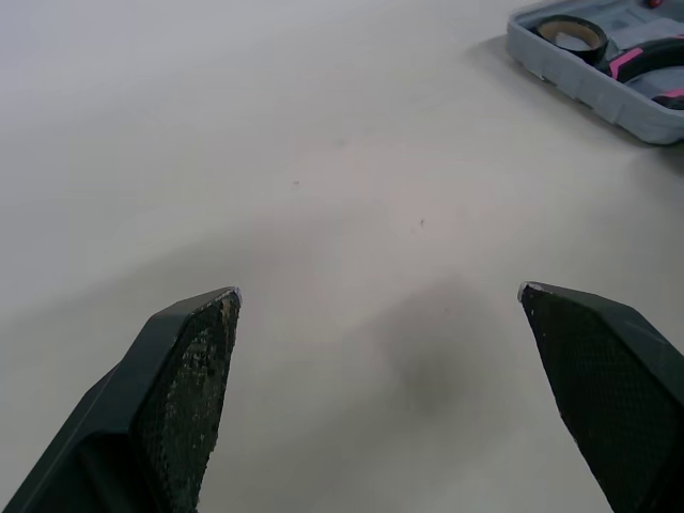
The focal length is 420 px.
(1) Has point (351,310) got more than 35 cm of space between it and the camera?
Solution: no
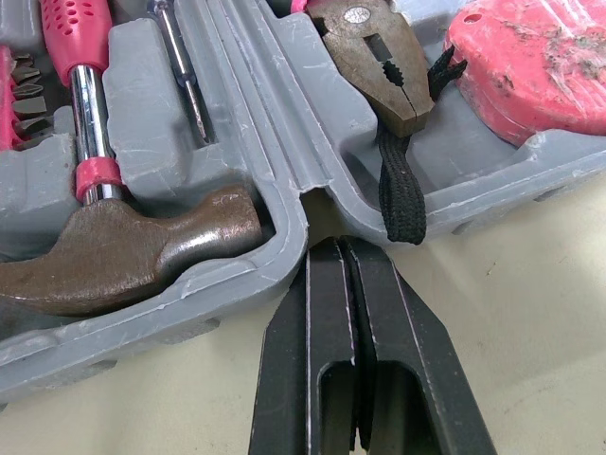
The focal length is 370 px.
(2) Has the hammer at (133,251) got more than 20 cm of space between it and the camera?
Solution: no
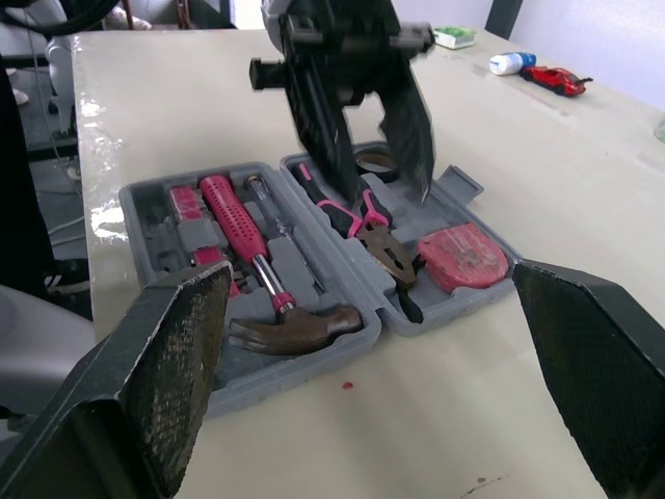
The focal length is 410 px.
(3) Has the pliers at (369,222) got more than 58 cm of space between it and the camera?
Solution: no
